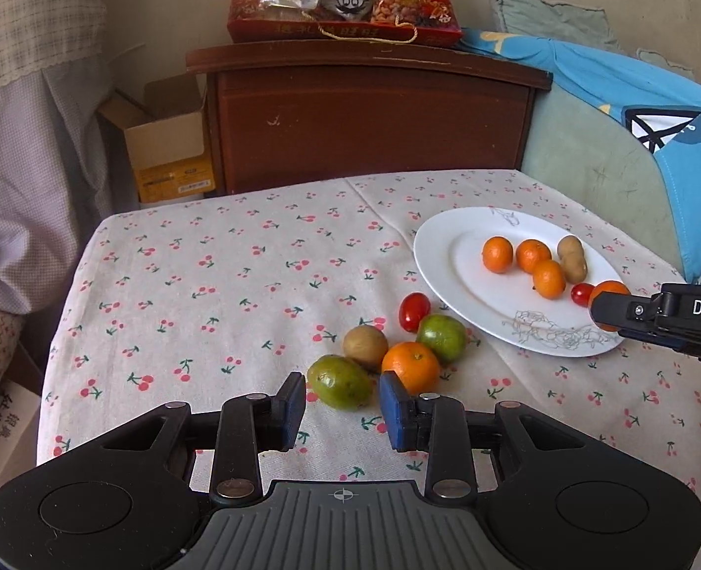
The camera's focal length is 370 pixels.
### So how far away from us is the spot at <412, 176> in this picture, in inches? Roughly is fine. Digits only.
18

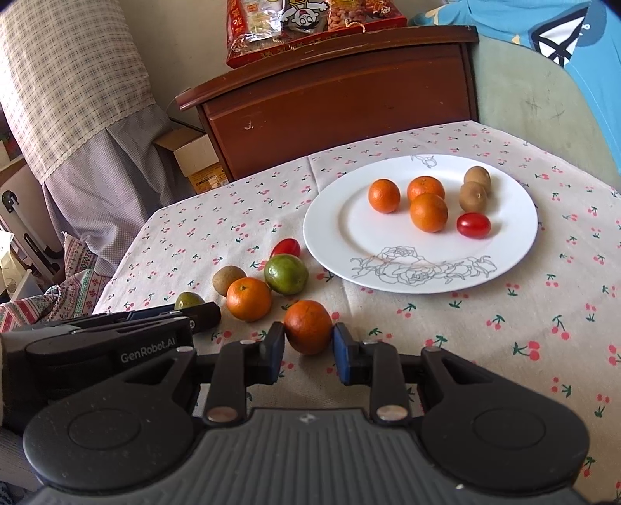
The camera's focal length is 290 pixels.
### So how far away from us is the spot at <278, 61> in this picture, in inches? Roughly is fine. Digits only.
13

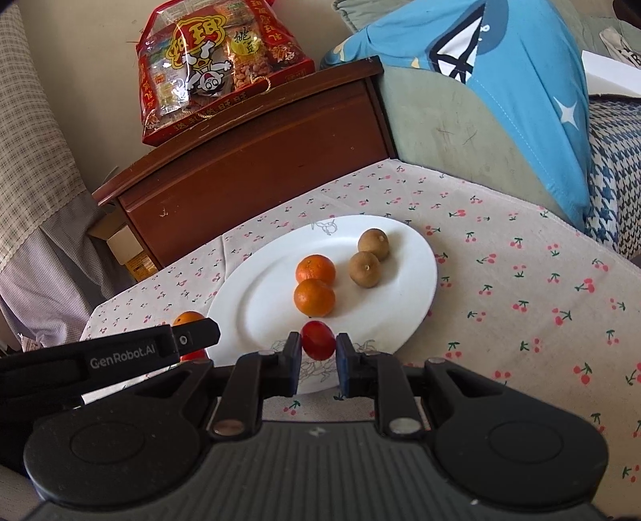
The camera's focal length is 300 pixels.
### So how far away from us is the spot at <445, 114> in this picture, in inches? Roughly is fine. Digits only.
11

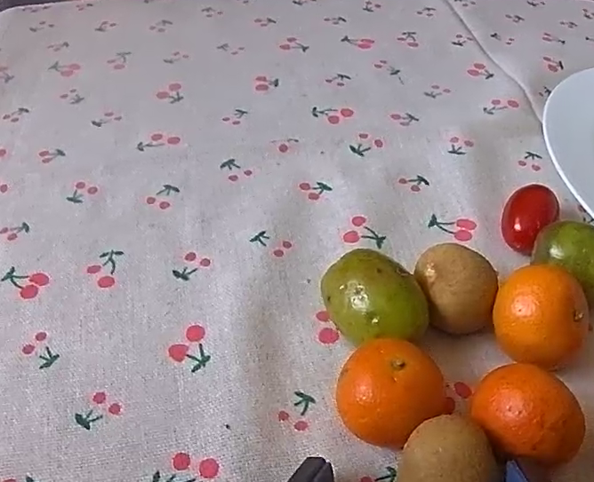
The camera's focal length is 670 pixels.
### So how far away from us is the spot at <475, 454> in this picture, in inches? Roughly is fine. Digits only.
6

